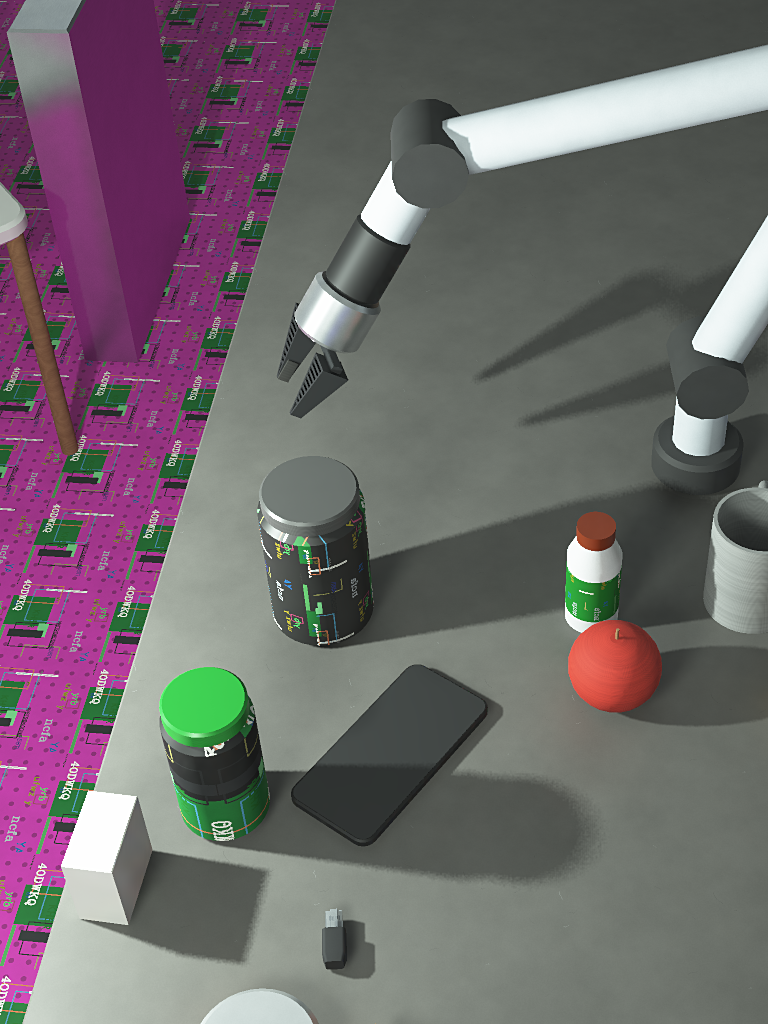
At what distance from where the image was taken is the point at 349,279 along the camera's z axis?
4.241ft

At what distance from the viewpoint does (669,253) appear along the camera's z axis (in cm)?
165.2

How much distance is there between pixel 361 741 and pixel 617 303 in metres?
0.584

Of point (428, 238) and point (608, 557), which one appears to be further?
point (428, 238)

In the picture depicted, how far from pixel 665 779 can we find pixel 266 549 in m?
0.348

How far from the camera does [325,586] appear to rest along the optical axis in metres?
1.254

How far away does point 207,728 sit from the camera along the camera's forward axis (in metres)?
1.097

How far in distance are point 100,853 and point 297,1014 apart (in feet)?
0.571

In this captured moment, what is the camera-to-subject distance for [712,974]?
1091 millimetres

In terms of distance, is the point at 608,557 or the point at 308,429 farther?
the point at 308,429

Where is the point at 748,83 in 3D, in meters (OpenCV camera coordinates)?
(0.261, -0.306, 1.159)

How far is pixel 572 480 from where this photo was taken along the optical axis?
142.9cm

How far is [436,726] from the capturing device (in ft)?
4.062

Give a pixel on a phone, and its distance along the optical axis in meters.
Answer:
(389,754), 1.222 meters

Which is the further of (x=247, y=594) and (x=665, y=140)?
(x=665, y=140)

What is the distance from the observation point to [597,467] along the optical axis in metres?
1.439

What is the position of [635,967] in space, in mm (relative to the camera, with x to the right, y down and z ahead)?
(170, 308, 1098)

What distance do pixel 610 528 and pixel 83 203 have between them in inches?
61.56
